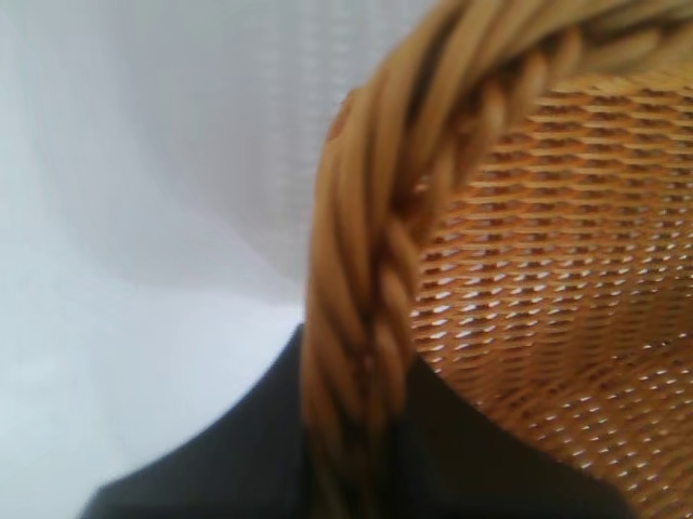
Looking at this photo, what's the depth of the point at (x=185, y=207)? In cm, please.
20.4 cm.

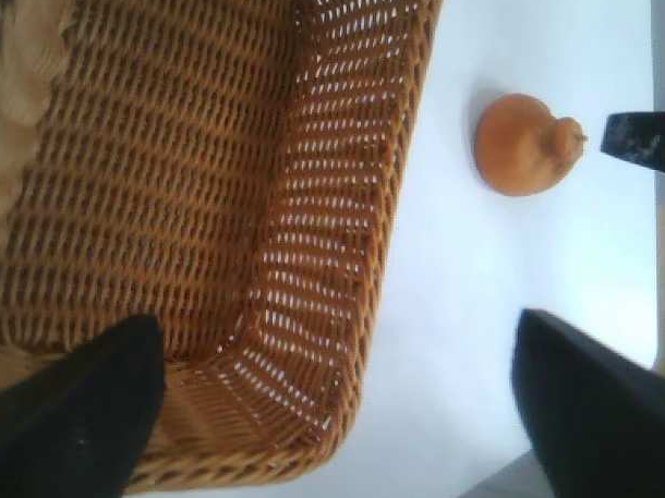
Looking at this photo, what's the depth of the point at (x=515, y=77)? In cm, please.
47.9 cm.

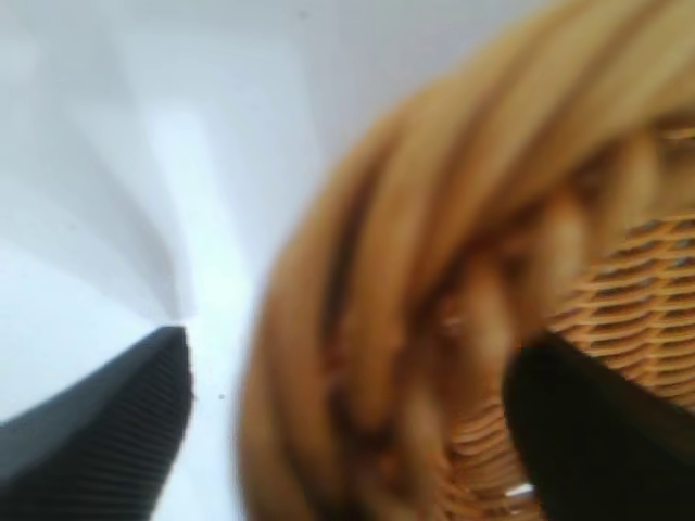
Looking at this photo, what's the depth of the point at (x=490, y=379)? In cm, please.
14.9 cm.

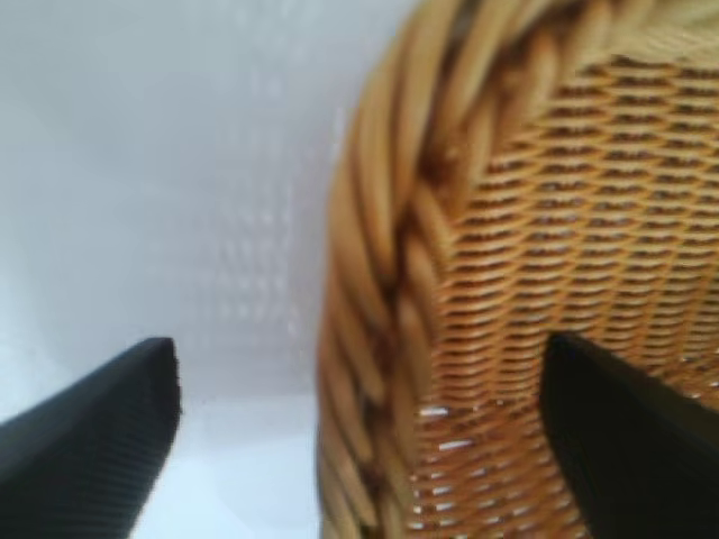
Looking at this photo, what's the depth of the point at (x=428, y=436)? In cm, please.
20.6 cm.

